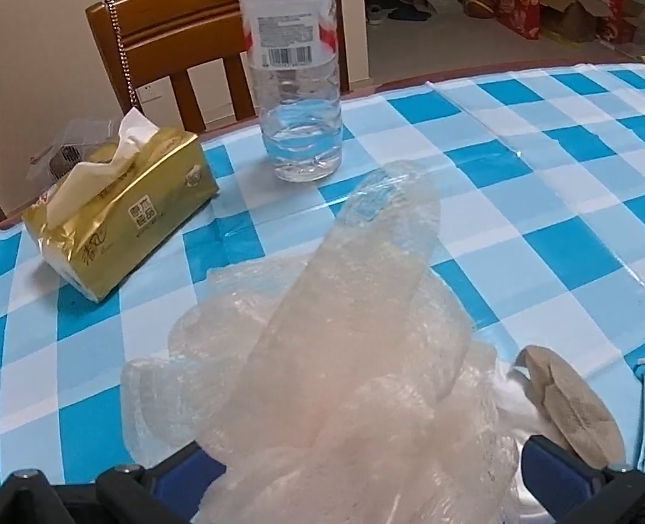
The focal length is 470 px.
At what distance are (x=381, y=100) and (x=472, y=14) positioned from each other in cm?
322.0

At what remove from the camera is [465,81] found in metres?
0.482

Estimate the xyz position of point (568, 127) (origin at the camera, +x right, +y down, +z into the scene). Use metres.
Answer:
(0.238, -0.142, 0.405)

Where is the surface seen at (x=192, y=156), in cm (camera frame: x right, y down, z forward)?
(-9.8, -8.1, 34.0)

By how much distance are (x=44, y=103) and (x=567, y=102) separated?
1856 mm

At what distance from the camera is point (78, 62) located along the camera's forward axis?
5.039ft

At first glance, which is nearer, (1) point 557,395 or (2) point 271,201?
(1) point 557,395

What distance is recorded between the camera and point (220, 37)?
0.665 m

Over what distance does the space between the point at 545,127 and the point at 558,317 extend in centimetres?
23.5

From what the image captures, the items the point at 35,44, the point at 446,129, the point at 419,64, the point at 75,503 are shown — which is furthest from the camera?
the point at 419,64

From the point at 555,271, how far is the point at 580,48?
302.1 cm

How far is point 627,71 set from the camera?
515 millimetres

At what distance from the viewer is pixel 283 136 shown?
342mm

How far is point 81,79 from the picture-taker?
158.4cm

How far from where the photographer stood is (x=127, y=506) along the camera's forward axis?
0.240 ft

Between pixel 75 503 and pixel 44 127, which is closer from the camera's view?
pixel 75 503

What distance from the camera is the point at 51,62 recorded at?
1480mm

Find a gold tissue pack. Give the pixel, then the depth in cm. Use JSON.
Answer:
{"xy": [123, 216], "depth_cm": 30.7}

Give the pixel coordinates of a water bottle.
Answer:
(295, 53)

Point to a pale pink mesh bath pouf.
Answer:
[355,409]
